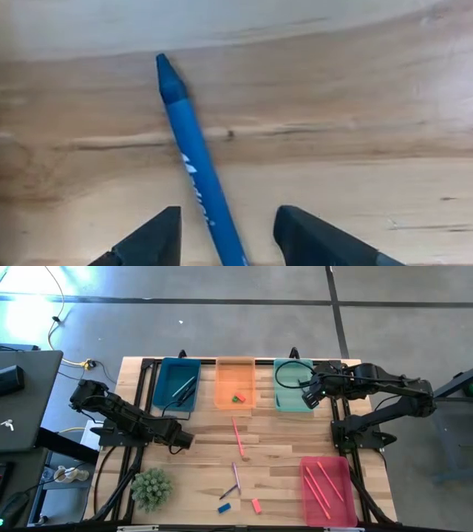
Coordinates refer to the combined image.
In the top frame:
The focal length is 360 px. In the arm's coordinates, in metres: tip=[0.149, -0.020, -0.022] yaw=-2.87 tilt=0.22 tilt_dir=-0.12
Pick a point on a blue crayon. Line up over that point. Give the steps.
Blue crayon: pixel (202, 187)
Where the gripper would land: (240, 224)
Offset right in the picture ~ -0.011 m
Offset up in the picture ~ 0.012 m
Picture right, in the arm's axes = (cos(yaw), sin(yaw)) = (cos(-2.87), sin(-2.87)) = (-0.963, -0.268)
Picture up, in the arm's axes = (-sin(yaw), cos(yaw)) = (0.268, -0.963)
Move = offset right * picture right + offset up * picture up = -0.011 * (-0.963, -0.268) + 0.012 * (0.268, -0.963) = (0.014, -0.009) m
New position = tip + move = (0.149, -0.020) + (0.014, -0.009) = (0.163, -0.029) m
Length of the move = sqrt(0.014**2 + (-0.009)**2) = 0.017 m
Already lined up (within 0.02 m)? 0.017 < 0.02, so yes
